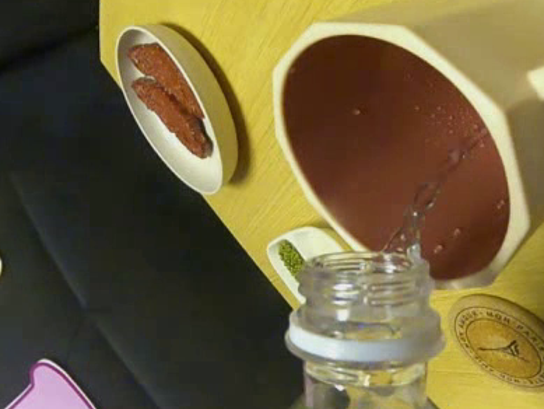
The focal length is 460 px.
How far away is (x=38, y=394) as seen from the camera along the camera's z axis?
54.3 cm

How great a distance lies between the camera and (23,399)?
0.535 meters

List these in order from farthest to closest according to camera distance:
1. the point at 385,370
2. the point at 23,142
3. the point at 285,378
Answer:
1. the point at 23,142
2. the point at 285,378
3. the point at 385,370

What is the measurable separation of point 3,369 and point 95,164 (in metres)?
0.387

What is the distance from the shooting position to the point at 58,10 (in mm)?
767

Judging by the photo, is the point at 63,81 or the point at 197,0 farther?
the point at 63,81

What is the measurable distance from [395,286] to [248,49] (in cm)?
27.9

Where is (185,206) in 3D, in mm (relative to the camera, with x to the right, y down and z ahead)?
(-135, 1, 705)

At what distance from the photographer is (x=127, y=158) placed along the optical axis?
0.732 meters

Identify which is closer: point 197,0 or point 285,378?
point 197,0

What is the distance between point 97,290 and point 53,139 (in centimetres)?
31.7

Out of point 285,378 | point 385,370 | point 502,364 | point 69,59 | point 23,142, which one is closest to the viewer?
point 385,370

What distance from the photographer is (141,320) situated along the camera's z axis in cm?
61.4

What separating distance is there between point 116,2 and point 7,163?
1.319 feet

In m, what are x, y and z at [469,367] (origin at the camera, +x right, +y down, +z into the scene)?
(0.158, 0.150, 0.324)

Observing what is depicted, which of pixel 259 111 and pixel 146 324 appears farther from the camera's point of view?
pixel 146 324

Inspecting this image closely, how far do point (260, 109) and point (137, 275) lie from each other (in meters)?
0.395

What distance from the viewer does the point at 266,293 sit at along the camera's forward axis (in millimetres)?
658

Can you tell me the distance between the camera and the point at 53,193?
685 mm

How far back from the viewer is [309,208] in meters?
0.381

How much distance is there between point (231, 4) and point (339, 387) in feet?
1.001

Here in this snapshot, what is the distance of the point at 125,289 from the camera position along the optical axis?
0.632 metres

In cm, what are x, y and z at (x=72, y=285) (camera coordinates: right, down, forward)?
(-29.9, 12.0, 62.3)
